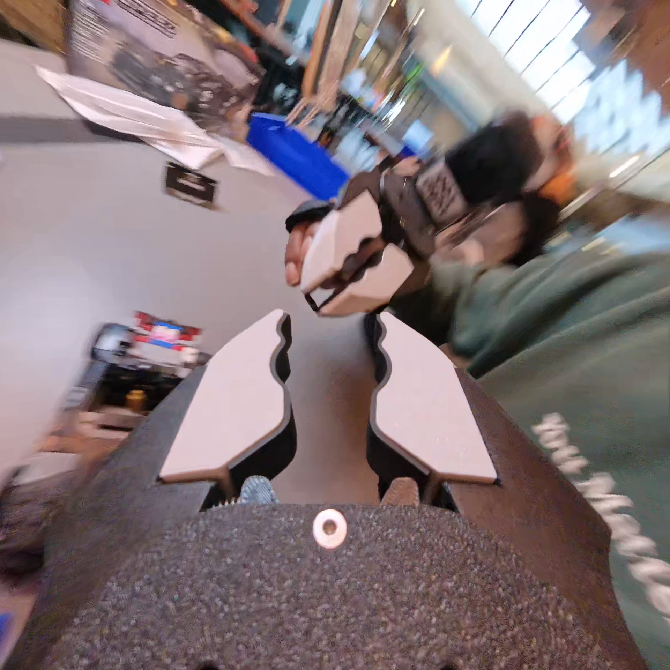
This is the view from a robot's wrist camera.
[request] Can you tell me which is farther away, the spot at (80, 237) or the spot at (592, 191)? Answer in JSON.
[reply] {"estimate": "spot at (592, 191)"}
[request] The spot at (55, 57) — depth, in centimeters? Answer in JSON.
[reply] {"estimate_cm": 41.6}
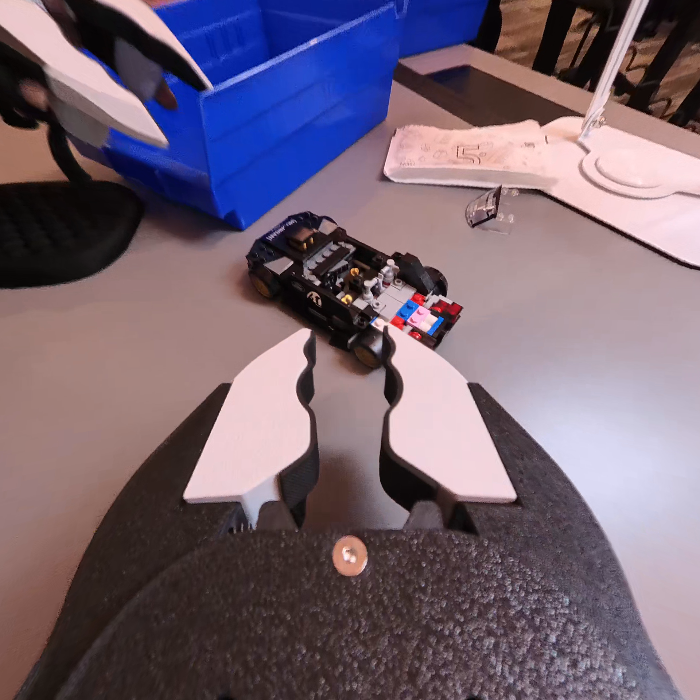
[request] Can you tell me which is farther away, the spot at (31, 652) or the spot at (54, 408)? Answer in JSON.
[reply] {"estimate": "spot at (54, 408)"}
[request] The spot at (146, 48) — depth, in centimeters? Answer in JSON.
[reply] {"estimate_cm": 19.8}
